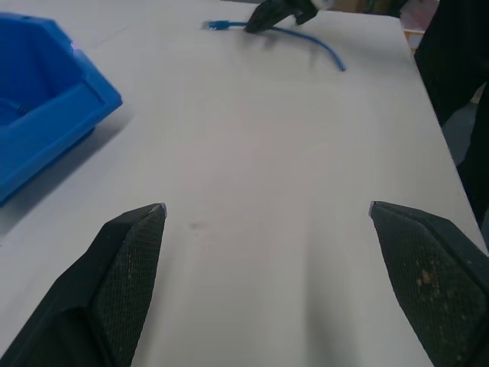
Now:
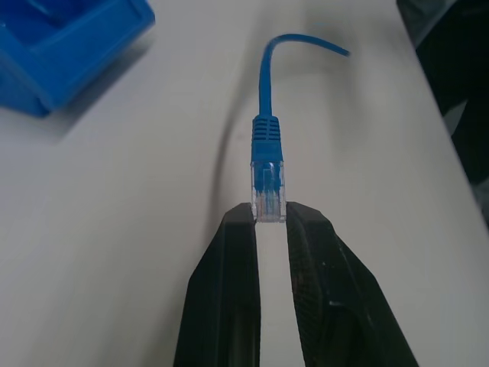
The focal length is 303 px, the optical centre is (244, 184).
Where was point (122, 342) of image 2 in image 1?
out of view
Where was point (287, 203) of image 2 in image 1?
on the gripper
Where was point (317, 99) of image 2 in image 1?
[304, 174]
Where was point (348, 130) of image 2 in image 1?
[339, 214]
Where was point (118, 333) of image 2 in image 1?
out of view
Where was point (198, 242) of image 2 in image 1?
out of view
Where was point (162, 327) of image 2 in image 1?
out of view
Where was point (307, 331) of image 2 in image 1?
on the gripper
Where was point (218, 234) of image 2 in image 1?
on the gripper
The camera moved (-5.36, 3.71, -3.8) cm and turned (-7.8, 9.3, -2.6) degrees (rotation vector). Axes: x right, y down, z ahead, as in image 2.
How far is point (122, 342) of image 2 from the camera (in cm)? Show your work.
Same point in image 1: out of view, so can't triangulate
Estimated depth ~ 12.0 cm
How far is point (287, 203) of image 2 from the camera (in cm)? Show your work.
Same point in image 1: it moves with the camera, so can't triangulate
Estimated depth ~ 9.7 cm
